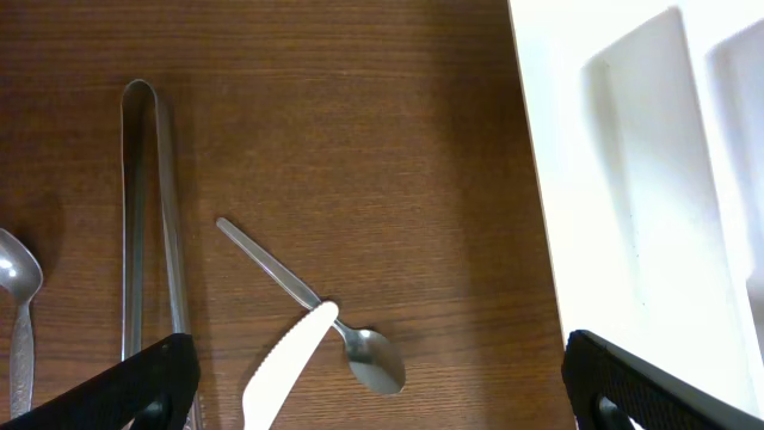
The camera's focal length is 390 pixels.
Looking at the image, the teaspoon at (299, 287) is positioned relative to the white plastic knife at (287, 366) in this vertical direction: up.
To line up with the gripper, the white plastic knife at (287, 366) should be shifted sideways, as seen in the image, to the right.
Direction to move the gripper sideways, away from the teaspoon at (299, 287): right.
